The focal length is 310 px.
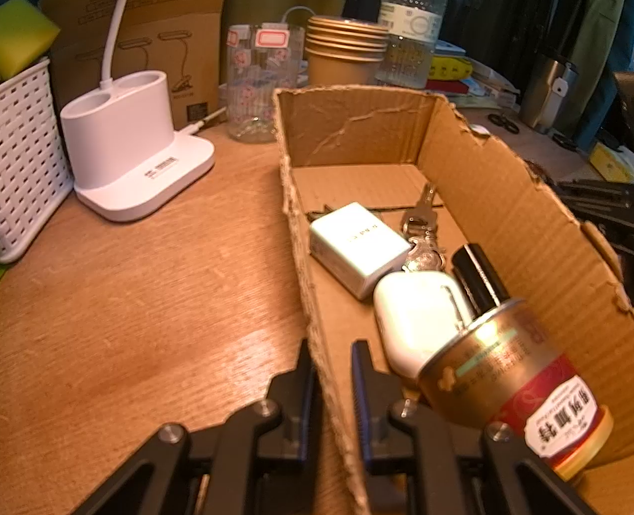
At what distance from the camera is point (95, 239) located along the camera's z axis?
16.2 centimetres

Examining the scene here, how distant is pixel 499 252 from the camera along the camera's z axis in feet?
0.52

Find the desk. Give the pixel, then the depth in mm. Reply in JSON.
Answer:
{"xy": [134, 301], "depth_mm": 138}

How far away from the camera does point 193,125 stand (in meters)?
0.25

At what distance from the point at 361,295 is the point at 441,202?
0.11m

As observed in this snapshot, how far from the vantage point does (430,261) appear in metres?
0.16

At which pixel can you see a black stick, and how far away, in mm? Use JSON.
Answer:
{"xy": [479, 276], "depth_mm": 140}

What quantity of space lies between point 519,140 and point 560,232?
35.8cm

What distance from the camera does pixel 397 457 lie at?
2.44 inches

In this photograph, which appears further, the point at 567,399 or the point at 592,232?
the point at 592,232

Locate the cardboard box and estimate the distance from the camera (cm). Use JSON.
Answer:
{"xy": [524, 211], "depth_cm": 13.8}

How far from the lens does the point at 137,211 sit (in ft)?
0.56

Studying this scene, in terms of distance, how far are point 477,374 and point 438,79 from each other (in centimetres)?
45.8

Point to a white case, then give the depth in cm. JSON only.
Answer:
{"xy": [416, 316], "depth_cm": 12.4}

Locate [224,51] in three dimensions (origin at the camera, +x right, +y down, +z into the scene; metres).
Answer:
(-0.094, -0.206, 0.246)

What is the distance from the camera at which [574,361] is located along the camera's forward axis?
102 mm

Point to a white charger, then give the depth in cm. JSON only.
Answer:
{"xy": [359, 249], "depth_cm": 14.6}

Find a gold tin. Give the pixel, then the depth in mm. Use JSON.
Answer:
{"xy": [514, 376], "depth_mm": 73}

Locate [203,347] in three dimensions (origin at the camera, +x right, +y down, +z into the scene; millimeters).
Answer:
(-52, 40, 128)

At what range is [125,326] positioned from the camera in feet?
0.42

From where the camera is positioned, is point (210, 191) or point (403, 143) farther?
point (403, 143)

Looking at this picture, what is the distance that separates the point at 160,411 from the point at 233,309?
60 mm

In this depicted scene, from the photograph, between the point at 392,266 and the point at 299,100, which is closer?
the point at 392,266
